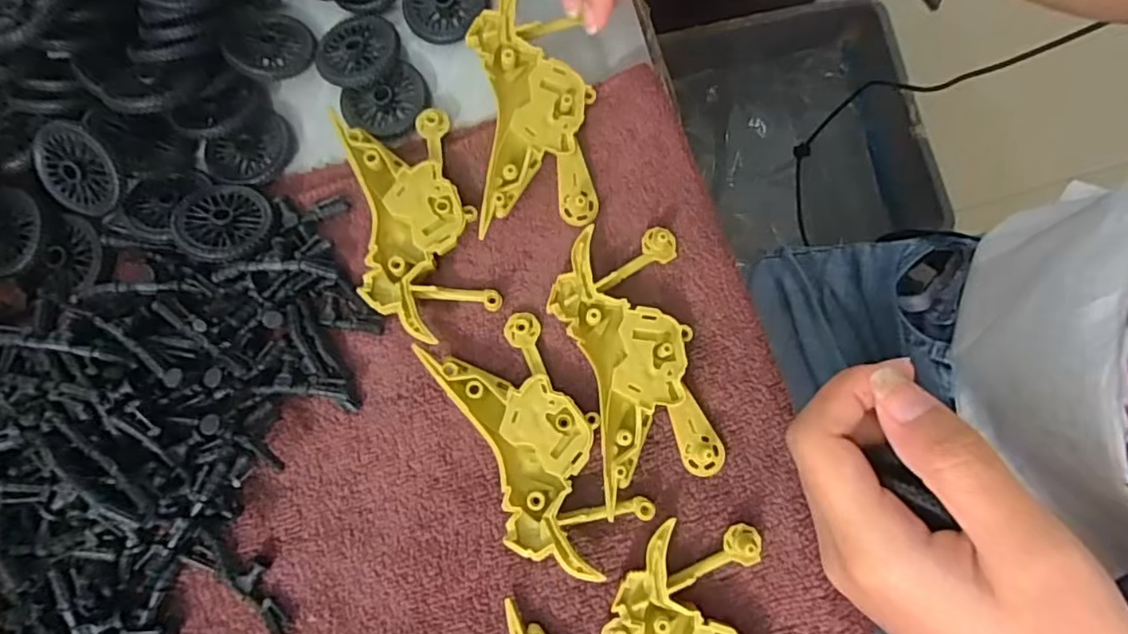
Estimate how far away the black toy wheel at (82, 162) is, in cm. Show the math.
Edges: (42, 126), (110, 212)
Physical span ≈ 4.5 cm
Span in pixels = √((110 − 42)² + (212 − 126)²) = 110 px
Focal length ≈ 600 px
Distance = focal length × physical span ÷ span in pixels = 600 × 4.5 ÷ 110 = 24.5 cm
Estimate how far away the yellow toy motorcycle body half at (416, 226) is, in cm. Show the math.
Edges: (364, 130), (427, 344)
Physical span ≈ 9.2 cm
Span in pixels = √((427 − 364)² + (344 − 130)²) = 223 px
Distance = focal length × physical span ÷ span in pixels = 600 × 9.2 ÷ 223 = 24.8 cm
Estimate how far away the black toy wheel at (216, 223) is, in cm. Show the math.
Edges: (170, 222), (275, 222)
Physical span ≈ 4.3 cm
Span in pixels = 275 − 170 = 105 px
Distance = focal length × physical span ÷ span in pixels = 600 × 4.3 ÷ 105 = 24.6 cm
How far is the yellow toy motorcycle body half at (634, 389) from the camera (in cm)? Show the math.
Edges: (662, 228), (610, 520)
Physical span ≈ 11.5 cm
Span in pixels = √((662 − 610)² + (520 − 228)²) = 297 px
Distance = focal length × physical span ÷ span in pixels = 600 × 11.5 ÷ 297 = 23.2 cm
